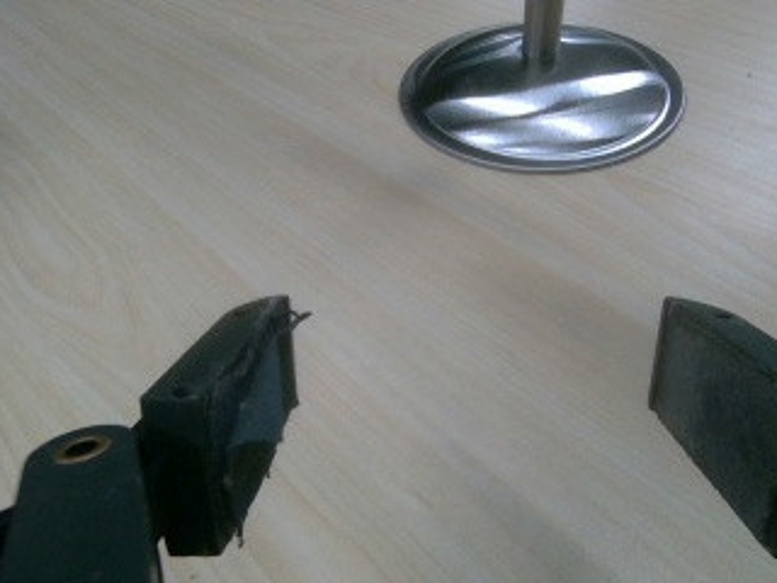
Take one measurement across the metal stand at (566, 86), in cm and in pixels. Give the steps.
Real size ≈ 14.3 cm
Edge pixels: (401, 86), (681, 86)
Size in the image = 681 - 401 = 280 px
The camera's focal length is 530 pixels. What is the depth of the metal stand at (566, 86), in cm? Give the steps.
Distance from the camera = focal length × real size / size in the image = 530 × 14.3 / 280 = 27.1 cm
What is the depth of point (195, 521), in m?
0.067
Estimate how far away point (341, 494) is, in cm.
15.4
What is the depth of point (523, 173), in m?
0.238
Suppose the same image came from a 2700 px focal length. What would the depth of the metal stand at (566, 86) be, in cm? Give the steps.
Distance from the camera = focal length × real size / size in the image = 2700 × 14.3 / 280 = 137.9 cm
